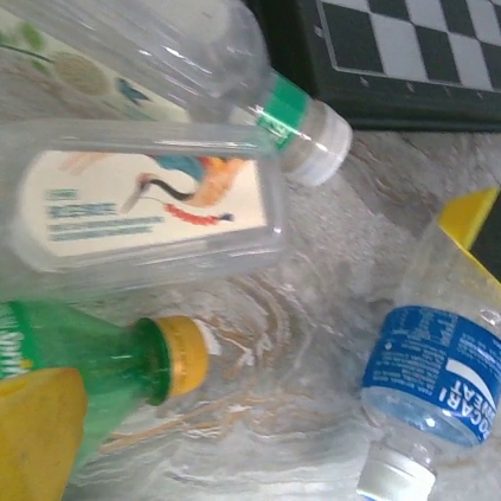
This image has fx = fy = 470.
Suppose the gripper grabbed at its current spot and missed the green plastic bottle near <151, 361>; from the camera's view, was the green plastic bottle near <151, 361> to the left or right of the miss?
left
In a left-to-right scan of the image, is the black-and-white chessboard near <411, 30> met after or before the midpoint?
after
Reading the photo left to right like a line of English text, do you come to the black-and-white chessboard near <411, 30> after or before the photo's centre?
after
